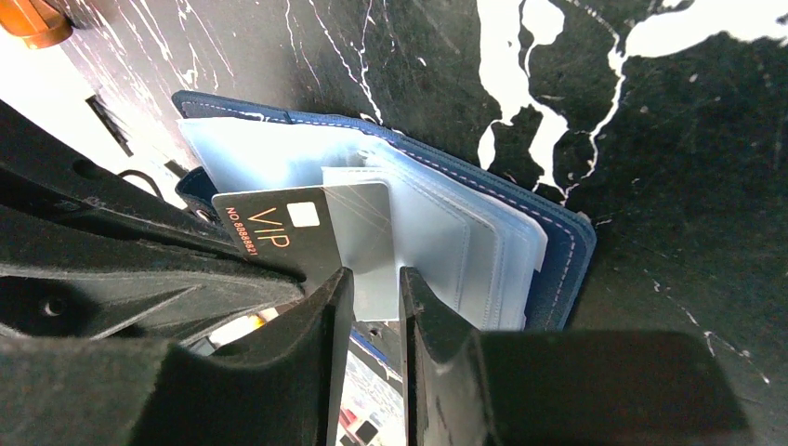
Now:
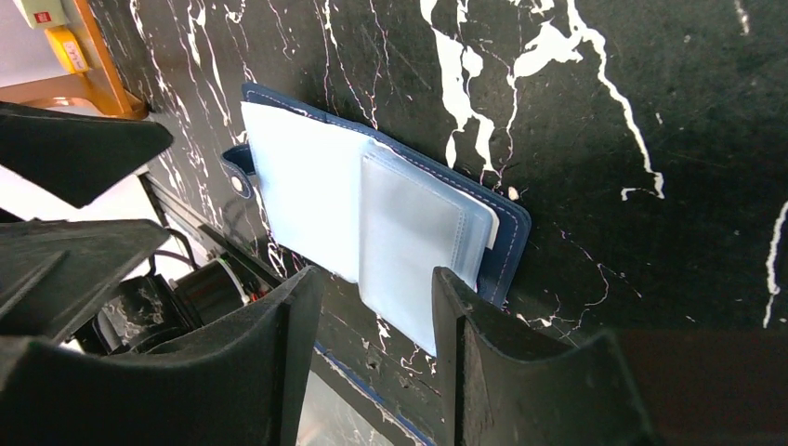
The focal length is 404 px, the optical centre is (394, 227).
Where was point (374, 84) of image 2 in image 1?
[364, 32]
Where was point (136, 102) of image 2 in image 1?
[51, 14]
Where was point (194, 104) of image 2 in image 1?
[122, 26]
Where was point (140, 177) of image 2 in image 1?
[89, 100]
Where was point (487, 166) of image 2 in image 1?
[545, 179]
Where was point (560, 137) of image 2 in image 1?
[693, 166]
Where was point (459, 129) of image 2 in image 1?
[504, 121]
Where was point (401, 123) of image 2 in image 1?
[408, 98]
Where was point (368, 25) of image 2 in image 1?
out of view
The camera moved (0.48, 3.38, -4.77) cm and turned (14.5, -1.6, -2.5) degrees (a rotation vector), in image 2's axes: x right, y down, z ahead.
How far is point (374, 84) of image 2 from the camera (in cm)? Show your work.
Same point in image 1: (364, 32)
Lens distortion: small
Without the rotation = (364, 32) rotated by (-14.5, 1.6, 2.5) degrees = (383, 146)
Shift in y = 146 - 84 = 62 px
Pixels from centre = 146 - 227 = -81 px
Depth = (focal length · move down - pixels from centre · move ahead) / shift = (404 · 3.38 - (-81) · (-4.77)) / 62 = (1365.52 - 386.37) / 62 = 979.15 / 62 = 15.8 cm
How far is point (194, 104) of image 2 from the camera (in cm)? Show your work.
Same point in image 1: (122, 26)
Lens distortion: small
Without the rotation = (122, 26) rotated by (-14.5, 1.6, 2.5) degrees = (167, 134)
Shift in y = 134 - 104 = 30 px
Pixels from centre = 134 - 227 = -93 px
Depth = (focal length · move down - pixels from centre · move ahead) / shift = (404 · 3.38 - (-93) · (-4.77)) / 30 = (1365.52 - 443.61) / 30 = 921.91 / 30 = 30.7 cm
